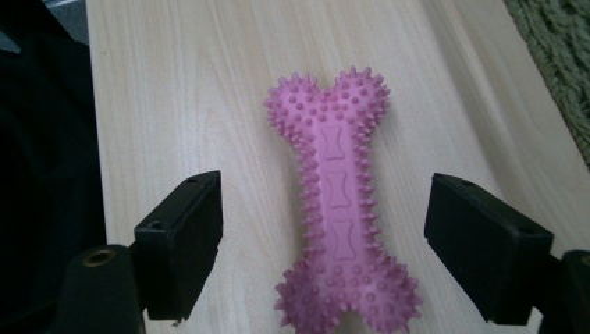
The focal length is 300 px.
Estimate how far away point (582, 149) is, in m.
0.14
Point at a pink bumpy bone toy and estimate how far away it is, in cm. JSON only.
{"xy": [345, 277], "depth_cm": 11.8}
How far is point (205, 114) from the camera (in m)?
0.17
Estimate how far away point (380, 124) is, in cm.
16.0
